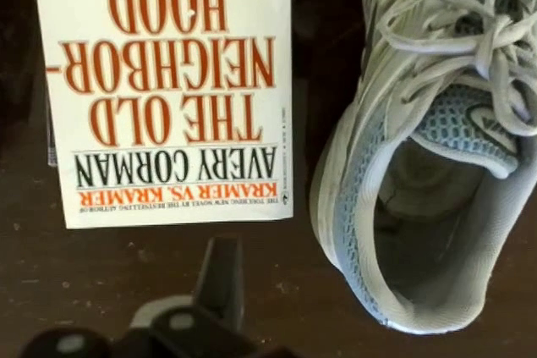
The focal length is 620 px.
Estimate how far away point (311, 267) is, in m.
0.353
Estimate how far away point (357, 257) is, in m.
0.259
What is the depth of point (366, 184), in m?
0.247
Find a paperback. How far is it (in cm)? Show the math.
Pixel: (164, 83)
Opposite edges: (44, 49), (290, 49)
Span in pixels = 290 − 44 = 246 px
Real span ≈ 10.4 cm
Depth = focal length × real span / span in pixels = 620 × 10.4 / 246 = 26.2 cm
